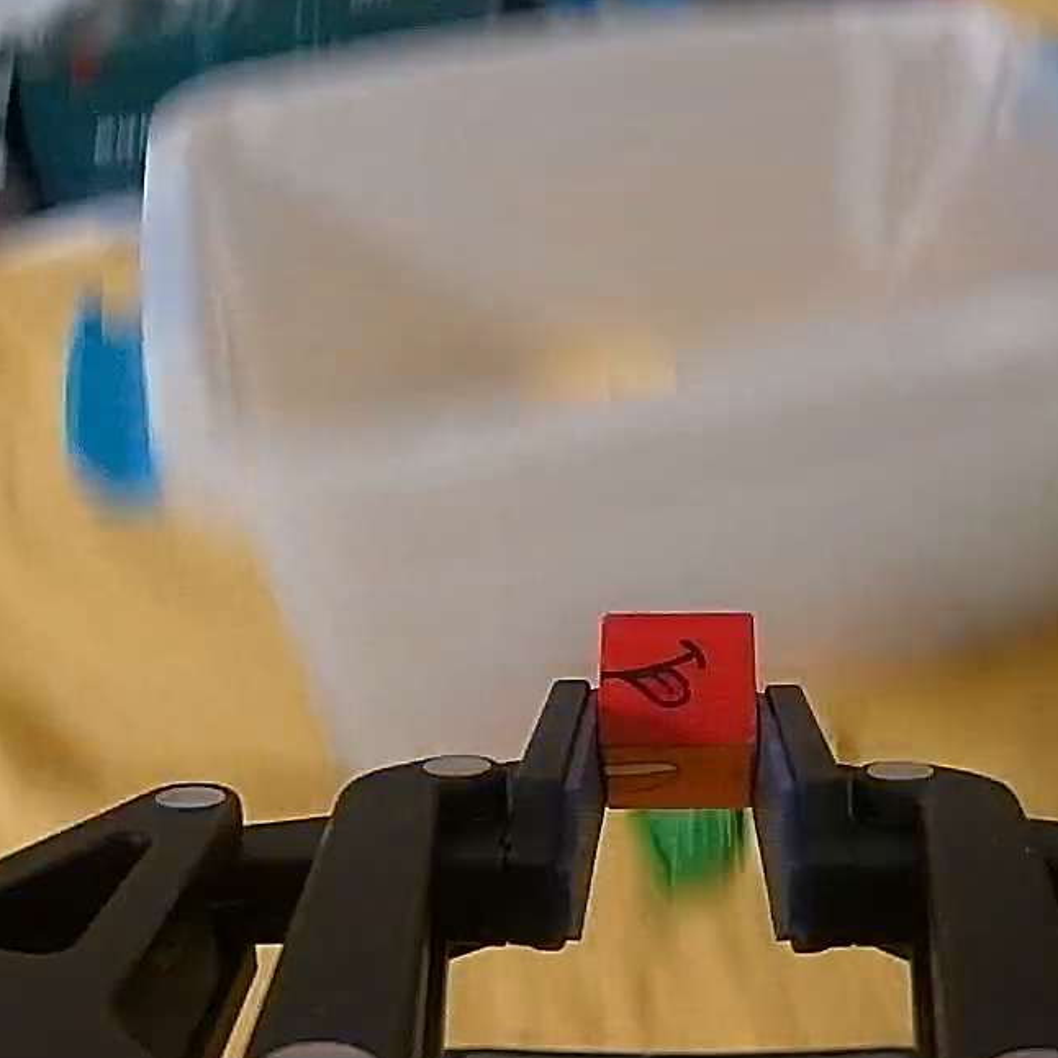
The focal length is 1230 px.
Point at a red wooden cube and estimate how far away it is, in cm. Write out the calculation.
Pixel: (678, 685)
Endpoints: (678, 614), (678, 811)
Span in pixels = 811 - 614 = 197 px
Actual span: about 2.3 cm
Distance from the camera = focal length * actual span / span in pixels = 1230 * 2.3 / 197 = 14.4 cm
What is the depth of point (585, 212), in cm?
37.3
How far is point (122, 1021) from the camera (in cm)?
6.4
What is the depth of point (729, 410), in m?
0.217
